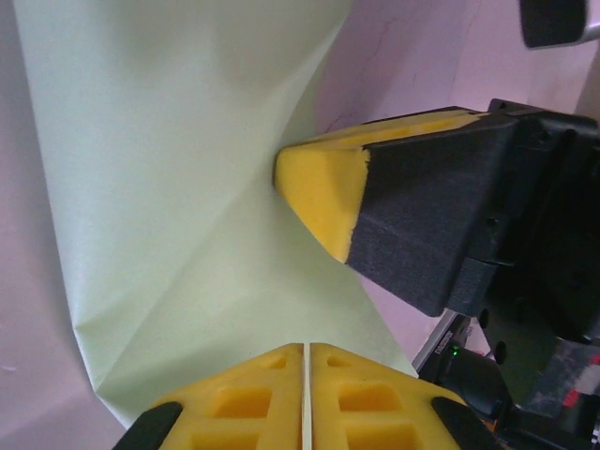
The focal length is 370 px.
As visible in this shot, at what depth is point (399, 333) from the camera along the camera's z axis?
11.75 inches

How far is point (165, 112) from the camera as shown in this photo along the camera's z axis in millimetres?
92

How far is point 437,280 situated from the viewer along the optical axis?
11.0cm

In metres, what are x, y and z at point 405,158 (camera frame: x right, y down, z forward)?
(0.028, -0.017, 0.098)

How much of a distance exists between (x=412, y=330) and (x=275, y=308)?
0.216 metres

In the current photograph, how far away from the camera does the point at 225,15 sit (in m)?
0.099

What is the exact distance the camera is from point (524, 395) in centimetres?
9.3

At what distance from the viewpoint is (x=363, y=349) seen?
9.40 inches

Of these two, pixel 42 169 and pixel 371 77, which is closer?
pixel 42 169

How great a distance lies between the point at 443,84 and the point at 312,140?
0.150 m

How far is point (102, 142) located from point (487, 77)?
327 millimetres

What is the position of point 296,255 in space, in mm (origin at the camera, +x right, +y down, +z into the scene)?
(-2, 13, 153)

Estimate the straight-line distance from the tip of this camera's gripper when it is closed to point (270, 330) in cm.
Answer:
6.0

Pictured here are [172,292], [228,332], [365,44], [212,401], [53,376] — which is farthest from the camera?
[365,44]

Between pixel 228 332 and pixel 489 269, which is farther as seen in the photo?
pixel 228 332

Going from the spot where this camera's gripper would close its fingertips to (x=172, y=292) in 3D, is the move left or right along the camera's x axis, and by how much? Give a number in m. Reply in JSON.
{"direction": "left", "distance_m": 0.039}

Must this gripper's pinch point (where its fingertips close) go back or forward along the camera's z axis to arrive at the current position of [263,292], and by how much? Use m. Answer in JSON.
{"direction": "forward", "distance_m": 0.048}

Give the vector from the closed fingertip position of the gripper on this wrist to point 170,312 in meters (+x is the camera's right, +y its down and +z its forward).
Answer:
(-0.040, -0.009, 0.015)

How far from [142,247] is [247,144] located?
0.148 feet

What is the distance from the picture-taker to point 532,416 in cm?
33.0

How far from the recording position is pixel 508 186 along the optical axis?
0.330ft

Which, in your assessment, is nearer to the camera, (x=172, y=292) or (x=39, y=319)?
(x=39, y=319)

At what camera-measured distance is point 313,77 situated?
134mm

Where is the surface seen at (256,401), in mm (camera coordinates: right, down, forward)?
(-9, 35, 72)

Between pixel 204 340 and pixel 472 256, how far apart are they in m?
0.089

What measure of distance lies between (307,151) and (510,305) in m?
0.074

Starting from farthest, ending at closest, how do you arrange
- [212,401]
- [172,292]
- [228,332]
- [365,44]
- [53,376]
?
1. [365,44]
2. [228,332]
3. [172,292]
4. [53,376]
5. [212,401]
